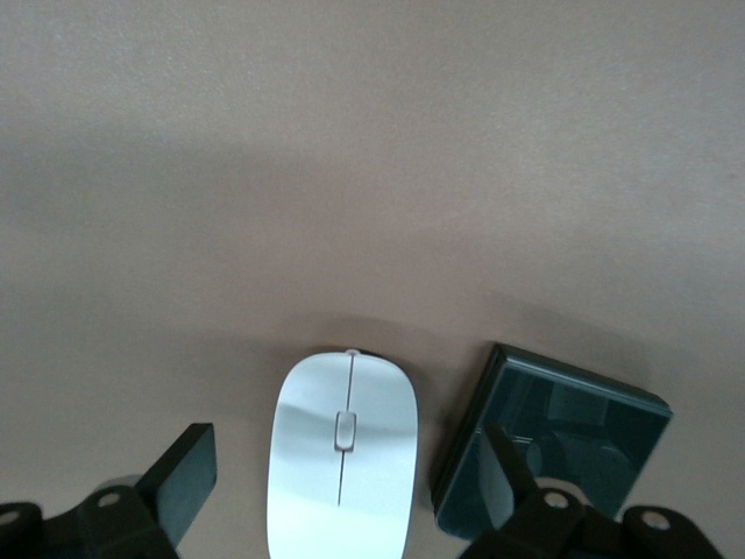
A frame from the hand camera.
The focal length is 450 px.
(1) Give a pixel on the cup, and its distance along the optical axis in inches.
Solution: I can't find the cup in this picture.
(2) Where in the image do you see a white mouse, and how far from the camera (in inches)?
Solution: 345,466, 7 inches
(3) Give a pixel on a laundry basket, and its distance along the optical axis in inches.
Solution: No laundry basket in view, so I can't say.
